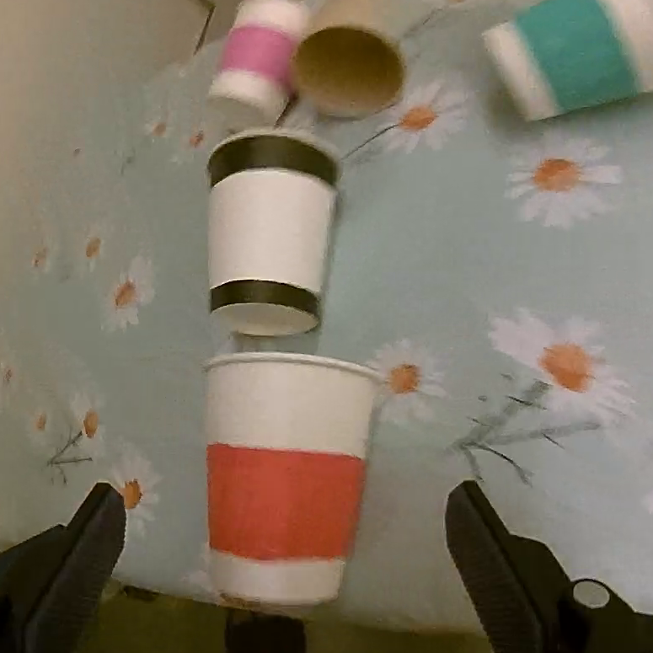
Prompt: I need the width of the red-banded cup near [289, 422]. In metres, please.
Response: about 0.061 metres

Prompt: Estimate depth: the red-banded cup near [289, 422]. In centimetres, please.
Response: about 18.2 centimetres

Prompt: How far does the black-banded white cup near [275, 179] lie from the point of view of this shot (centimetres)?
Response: about 24.0 centimetres

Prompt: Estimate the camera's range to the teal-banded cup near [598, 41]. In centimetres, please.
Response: about 16.6 centimetres

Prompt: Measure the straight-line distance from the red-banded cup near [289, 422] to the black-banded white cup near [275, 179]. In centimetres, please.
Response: about 12.4 centimetres

